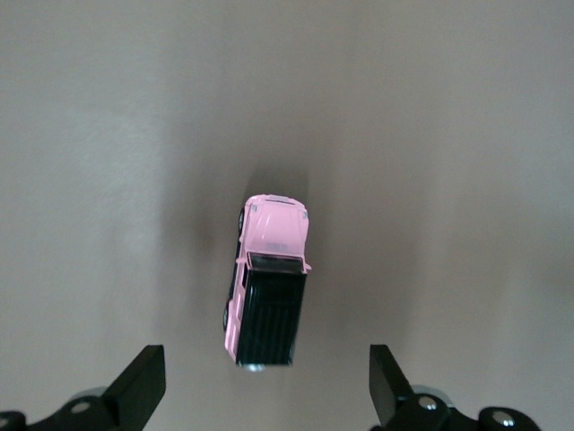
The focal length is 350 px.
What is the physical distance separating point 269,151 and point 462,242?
21.3 cm

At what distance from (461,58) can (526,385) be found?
0.364 m

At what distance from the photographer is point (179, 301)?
0.277 metres

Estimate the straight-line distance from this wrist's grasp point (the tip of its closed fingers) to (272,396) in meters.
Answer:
0.174

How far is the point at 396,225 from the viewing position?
322 mm

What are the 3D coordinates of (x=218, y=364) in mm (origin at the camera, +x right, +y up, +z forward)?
(-60, -122, 292)

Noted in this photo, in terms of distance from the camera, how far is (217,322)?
28.8cm

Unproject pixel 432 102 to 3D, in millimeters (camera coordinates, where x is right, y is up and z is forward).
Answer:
(130, 106, 316)

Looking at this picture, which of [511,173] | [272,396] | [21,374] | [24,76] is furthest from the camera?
[511,173]

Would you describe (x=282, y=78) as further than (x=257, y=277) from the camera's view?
Yes

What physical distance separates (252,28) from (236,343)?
23.7 centimetres

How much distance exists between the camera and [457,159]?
33.1 cm

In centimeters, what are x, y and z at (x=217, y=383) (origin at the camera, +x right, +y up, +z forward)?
(-6.2, -14.0, 29.4)

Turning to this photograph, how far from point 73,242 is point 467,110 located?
1.166 ft

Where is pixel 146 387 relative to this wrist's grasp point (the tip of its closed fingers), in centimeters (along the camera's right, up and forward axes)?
(-4.4, -0.2, -3.3)

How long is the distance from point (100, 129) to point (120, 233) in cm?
7.6

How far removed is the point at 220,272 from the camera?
28.3 cm

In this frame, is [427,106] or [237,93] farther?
[427,106]

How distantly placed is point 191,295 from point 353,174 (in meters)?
0.170

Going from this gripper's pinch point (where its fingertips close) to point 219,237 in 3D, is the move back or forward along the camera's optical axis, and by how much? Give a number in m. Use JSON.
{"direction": "forward", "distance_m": 0.115}

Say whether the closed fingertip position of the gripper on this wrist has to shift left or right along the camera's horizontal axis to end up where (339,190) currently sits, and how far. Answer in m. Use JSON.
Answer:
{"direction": "right", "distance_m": 0.053}

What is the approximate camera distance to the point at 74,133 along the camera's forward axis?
0.242 m

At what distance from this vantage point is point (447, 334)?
35.4 centimetres

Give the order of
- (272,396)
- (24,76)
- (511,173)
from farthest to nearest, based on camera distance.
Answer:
(511,173), (272,396), (24,76)

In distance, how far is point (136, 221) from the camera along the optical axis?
0.261m

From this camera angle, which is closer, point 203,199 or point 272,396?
point 203,199

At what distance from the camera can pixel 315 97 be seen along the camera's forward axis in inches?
11.25
